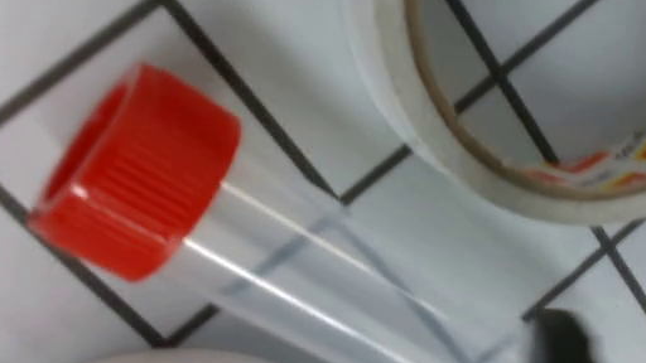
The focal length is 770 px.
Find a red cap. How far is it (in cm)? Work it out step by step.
Position in the image: (139, 173)
Edge pixels: (88, 259), (191, 88)
Apparent size = sqrt((191 - 88)^2 + (259 - 88)^2) = 200 px
True size: about 2.6 cm
Depth = focal length * true size / apparent size = 770 * 2.6 / 200 = 10.0 cm
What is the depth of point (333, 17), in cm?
12.9
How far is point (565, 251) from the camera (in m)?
0.160
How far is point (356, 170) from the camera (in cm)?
13.8
